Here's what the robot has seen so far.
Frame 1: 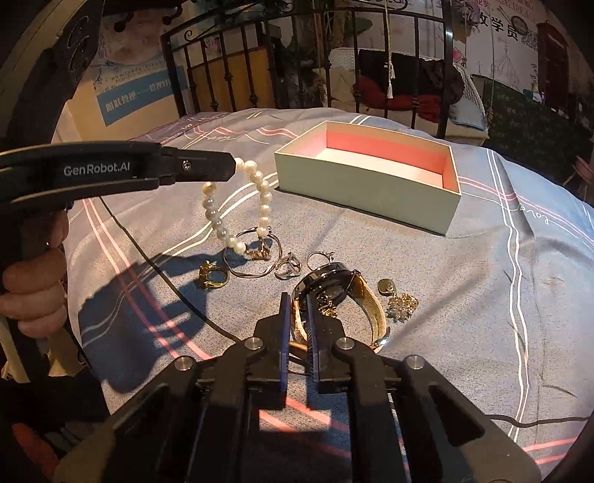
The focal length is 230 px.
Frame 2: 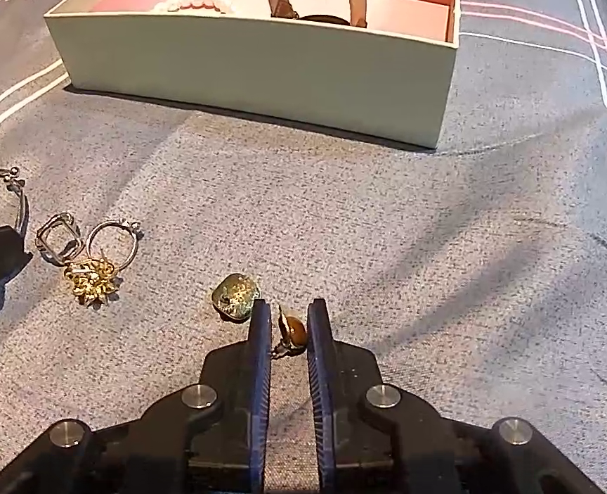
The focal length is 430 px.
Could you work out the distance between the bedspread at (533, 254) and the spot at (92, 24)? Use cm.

roughly 20.4 cm

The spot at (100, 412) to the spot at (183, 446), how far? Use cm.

roughly 5.8 cm

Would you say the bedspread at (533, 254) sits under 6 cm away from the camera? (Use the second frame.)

no

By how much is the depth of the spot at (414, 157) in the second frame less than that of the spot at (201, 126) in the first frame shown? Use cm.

38.1 cm

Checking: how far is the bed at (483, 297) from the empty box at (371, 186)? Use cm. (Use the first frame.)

roughly 14.2 cm

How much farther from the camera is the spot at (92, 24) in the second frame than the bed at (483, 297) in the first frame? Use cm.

4.0 cm

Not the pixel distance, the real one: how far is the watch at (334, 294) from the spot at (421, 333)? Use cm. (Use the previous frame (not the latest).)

roughly 6.2 cm

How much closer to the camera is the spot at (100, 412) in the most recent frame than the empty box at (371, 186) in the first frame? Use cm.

9.7 cm

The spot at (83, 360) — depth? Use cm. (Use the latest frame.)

roughly 11.8 cm

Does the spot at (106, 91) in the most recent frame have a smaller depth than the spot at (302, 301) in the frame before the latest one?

no

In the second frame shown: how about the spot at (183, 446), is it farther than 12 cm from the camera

no

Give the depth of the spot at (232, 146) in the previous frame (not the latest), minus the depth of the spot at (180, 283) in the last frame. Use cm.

24.3 cm

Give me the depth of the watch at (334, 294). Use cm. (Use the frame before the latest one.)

roughly 14.0 cm

